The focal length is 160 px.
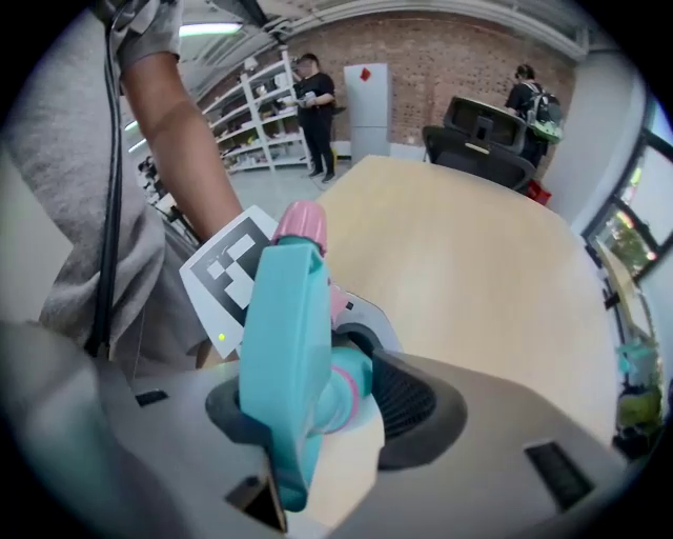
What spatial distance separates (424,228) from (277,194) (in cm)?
219.8

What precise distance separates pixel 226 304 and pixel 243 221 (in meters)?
0.064

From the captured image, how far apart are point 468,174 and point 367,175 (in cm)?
45.6

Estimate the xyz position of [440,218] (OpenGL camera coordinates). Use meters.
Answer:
(0.264, 0.138, -0.348)

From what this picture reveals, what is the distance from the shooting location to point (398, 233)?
33.5 cm

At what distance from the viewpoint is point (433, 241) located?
12.19 inches

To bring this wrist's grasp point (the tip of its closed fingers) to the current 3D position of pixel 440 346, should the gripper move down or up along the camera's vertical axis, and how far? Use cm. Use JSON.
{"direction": "down", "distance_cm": 5.9}

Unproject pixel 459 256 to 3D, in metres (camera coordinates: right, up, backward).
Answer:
(0.257, 0.034, -0.281)

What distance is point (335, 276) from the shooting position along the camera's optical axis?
0.293 m

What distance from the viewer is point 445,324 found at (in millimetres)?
218

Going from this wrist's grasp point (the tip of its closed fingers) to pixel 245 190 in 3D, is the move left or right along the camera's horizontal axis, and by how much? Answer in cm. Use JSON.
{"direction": "left", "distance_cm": 152.9}

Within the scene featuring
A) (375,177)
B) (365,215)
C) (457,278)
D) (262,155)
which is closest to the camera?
(457,278)

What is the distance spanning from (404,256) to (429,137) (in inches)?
25.79

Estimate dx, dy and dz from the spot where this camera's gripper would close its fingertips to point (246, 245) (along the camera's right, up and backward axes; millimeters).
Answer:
(-60, 73, -2)

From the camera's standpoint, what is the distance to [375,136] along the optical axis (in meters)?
1.584

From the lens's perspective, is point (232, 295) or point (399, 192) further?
point (399, 192)

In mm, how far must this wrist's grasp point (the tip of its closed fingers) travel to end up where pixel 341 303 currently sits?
45

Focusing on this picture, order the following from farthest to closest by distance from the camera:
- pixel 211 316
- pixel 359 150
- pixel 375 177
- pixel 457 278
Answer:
1. pixel 359 150
2. pixel 375 177
3. pixel 457 278
4. pixel 211 316

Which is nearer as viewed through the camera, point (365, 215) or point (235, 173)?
point (365, 215)

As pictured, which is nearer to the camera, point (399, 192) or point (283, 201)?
point (399, 192)

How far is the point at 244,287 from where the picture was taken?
0.344 ft

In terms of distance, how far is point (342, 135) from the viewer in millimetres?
2109

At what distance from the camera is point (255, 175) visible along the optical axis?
2639 millimetres

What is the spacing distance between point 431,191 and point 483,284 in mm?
333

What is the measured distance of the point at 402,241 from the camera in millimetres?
319

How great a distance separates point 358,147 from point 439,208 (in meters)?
2.070

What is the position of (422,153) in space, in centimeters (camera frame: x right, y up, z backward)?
(127.6, 177.0, -184.3)
